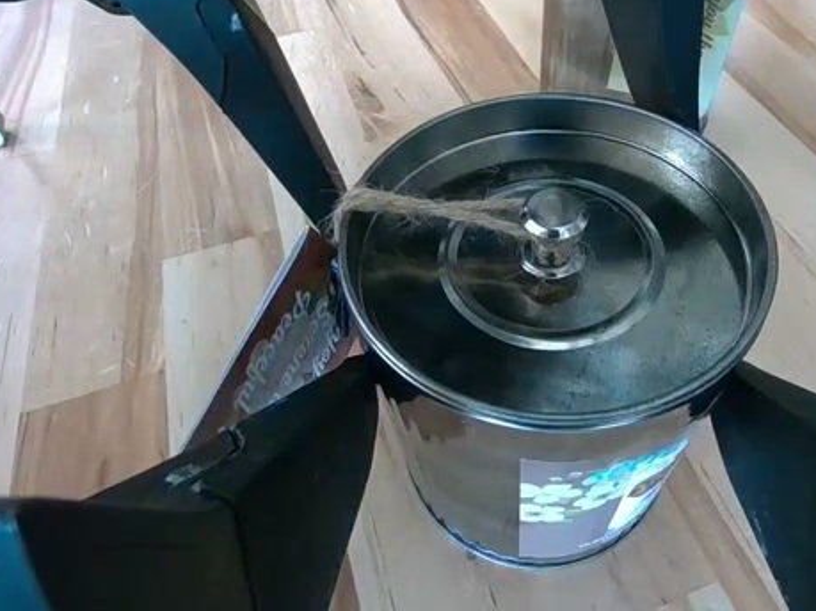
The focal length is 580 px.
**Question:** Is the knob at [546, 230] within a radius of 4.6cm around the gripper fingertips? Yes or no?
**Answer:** yes

